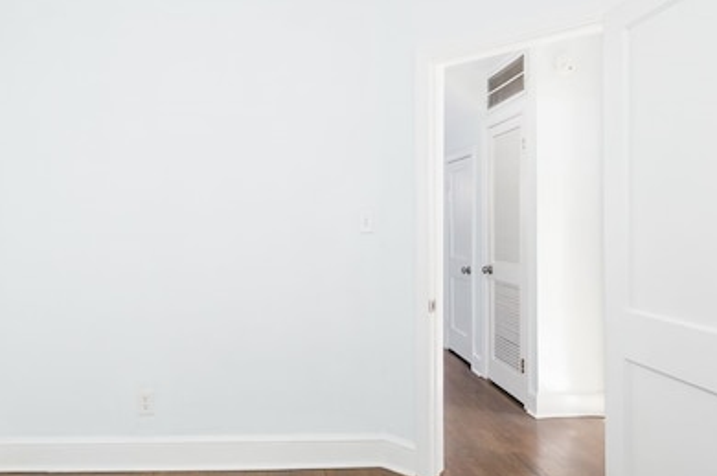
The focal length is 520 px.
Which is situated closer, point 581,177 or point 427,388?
point 427,388

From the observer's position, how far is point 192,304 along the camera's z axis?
2628 millimetres

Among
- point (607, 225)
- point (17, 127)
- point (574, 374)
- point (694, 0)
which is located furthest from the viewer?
point (574, 374)

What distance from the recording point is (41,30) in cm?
247

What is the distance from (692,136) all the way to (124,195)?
2.36 meters

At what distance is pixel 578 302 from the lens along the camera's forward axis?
3.79 m

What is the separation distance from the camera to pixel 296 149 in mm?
2715

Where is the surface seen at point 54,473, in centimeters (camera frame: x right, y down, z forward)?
(-156, 121, 247)

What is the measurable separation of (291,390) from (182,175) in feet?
4.14

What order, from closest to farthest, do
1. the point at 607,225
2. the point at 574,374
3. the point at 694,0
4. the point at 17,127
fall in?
the point at 694,0, the point at 607,225, the point at 17,127, the point at 574,374

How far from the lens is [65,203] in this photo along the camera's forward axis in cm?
250

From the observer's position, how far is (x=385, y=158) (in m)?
2.77

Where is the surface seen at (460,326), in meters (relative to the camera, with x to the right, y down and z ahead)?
(0.98, 0.89, 5.40)

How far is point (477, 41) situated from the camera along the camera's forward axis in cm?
248

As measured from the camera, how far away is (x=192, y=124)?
262 cm

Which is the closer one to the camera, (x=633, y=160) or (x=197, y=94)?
(x=633, y=160)

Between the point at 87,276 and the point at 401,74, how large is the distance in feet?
6.30

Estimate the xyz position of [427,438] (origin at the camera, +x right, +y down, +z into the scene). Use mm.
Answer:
(322, 985, 2620)

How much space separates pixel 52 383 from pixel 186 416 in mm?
716

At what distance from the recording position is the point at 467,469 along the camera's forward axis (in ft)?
9.15

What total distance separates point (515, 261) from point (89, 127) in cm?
300

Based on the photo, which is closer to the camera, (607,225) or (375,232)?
(607,225)

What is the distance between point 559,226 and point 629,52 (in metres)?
1.93
